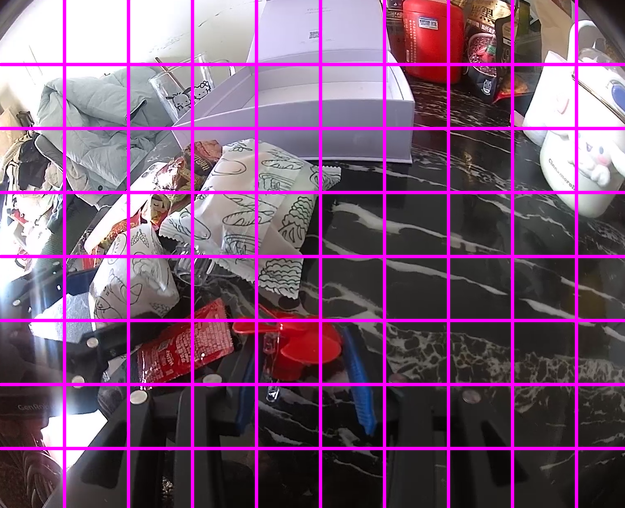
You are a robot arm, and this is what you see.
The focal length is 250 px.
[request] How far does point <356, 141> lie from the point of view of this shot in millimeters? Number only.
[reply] 191
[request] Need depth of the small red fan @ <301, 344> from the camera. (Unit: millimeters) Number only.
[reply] 101
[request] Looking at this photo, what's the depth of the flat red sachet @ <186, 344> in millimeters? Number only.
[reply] 130
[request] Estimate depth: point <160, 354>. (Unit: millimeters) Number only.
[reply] 128
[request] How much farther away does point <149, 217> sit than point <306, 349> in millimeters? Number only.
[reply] 83
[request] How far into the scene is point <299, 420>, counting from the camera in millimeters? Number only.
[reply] 106
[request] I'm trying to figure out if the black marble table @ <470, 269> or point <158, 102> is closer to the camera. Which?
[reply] black marble table @ <470, 269>
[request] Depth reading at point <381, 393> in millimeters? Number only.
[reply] 71
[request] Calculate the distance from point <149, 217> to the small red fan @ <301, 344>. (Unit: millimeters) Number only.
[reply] 172
